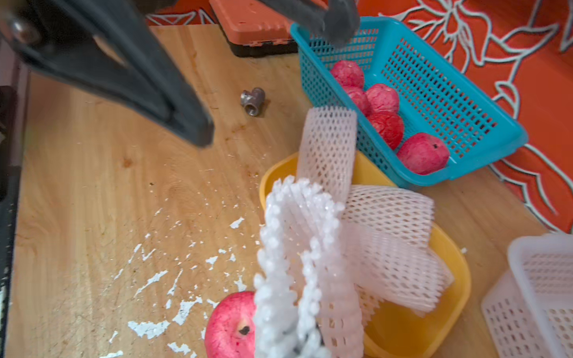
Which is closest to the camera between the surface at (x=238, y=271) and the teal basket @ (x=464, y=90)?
The surface at (x=238, y=271).
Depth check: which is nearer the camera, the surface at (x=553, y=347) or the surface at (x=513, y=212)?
The surface at (x=553, y=347).
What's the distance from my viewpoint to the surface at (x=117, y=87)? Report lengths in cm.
9.5 centimetres.
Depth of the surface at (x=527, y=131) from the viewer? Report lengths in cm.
45.2 centimetres.
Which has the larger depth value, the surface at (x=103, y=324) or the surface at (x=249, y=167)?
The surface at (x=249, y=167).
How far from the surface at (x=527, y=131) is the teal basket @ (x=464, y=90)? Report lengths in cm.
13.6 centimetres.
